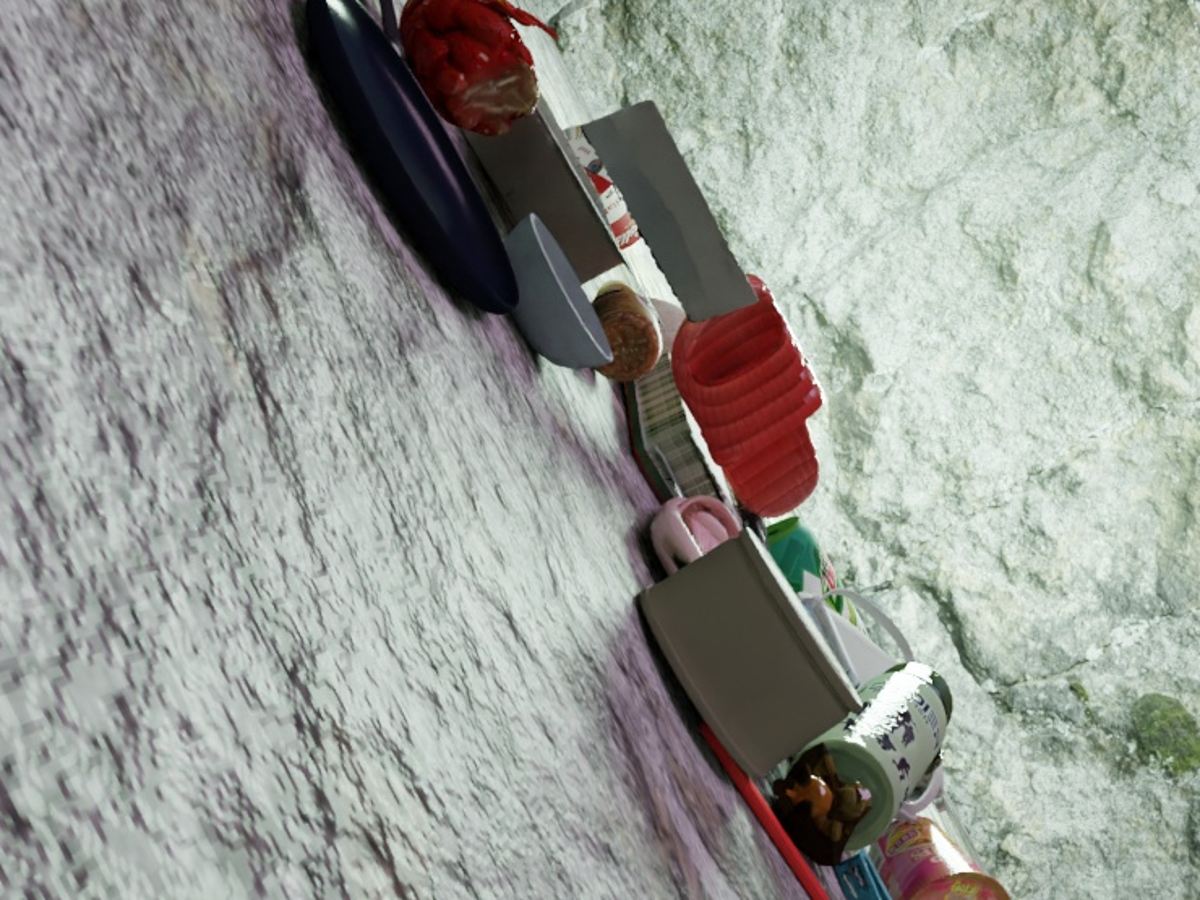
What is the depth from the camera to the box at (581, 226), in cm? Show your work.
Opposite edges: (467, 136), (753, 300)
True size parallel to the image plane ≈ 25.1 cm
Size in pixels = √((753 − 467)² + (300 − 136)²) = 330 px
Focal length ≈ 1490 px
Depth = focal length × true size ÷ size in pixels = 1490 × 25.1 ÷ 330 = 113.3 cm
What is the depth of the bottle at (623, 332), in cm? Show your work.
Opposite edges: (620, 281), (630, 382)
True size parallel to the image plane ≈ 8.2 cm
Size in pixels = √((630 − 620)² + (382 − 281)²) = 101 px
Depth = focal length × true size ÷ size in pixels = 1490 × 8.2 ÷ 101 = 121.0 cm
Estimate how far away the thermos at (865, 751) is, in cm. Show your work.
Opposite edges: (946, 682), (796, 841)
True size parallel to the image plane ≈ 15.8 cm
Size in pixels = √((946 − 796)² + (841 − 682)²) = 219 px
Depth = focal length × true size ÷ size in pixels = 1490 × 15.8 ÷ 219 = 107.5 cm
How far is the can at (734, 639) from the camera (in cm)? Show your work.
Opposite edges: (689, 563), (805, 744)
True size parallel to the image plane ≈ 12.4 cm
Size in pixels = √((805 − 689)² + (744 − 563)²) = 215 px
Depth = focal length × true size ÷ size in pixels = 1490 × 12.4 ÷ 215 = 85.9 cm
